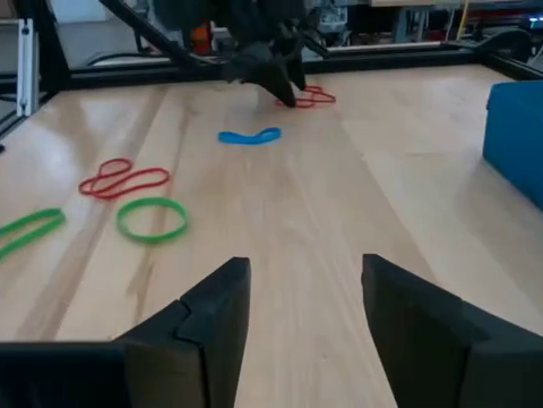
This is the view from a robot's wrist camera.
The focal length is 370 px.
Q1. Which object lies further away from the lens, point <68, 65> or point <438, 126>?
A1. Point <68, 65>

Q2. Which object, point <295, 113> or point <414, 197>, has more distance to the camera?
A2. Point <295, 113>

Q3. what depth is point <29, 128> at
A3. 47.5 cm

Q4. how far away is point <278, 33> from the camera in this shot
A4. 45.5 cm

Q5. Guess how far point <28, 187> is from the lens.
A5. 35.3 cm

